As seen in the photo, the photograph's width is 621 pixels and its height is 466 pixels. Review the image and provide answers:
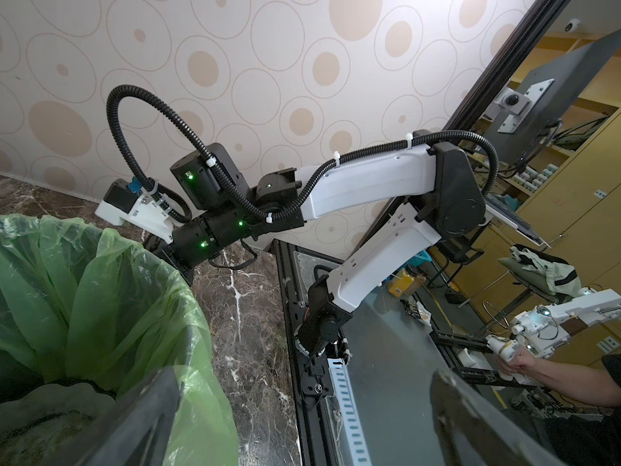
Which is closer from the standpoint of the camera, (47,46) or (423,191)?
(423,191)

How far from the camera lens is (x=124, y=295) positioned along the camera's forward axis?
23.0 centimetres

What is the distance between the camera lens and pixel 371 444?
18.38 inches

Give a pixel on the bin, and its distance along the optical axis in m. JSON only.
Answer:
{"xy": [93, 282], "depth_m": 0.213}

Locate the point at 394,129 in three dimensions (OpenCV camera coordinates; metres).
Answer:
(0.210, -0.242, 0.660)

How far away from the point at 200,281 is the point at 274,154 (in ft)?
1.06

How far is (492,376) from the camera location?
0.79m

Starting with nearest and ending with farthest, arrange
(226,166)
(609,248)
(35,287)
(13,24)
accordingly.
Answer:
(35,287)
(226,166)
(13,24)
(609,248)

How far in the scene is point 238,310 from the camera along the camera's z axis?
0.53m

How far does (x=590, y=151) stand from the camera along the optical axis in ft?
9.07

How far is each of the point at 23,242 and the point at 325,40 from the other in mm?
552

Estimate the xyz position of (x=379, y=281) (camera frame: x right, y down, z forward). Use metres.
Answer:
(0.110, 0.074, 0.428)

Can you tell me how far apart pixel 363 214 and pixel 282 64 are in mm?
434

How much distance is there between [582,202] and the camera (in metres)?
2.72

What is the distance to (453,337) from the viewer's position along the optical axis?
846 millimetres

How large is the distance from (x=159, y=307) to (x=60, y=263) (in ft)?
0.27

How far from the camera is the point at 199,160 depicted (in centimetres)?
30.4

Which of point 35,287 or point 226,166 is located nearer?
point 35,287
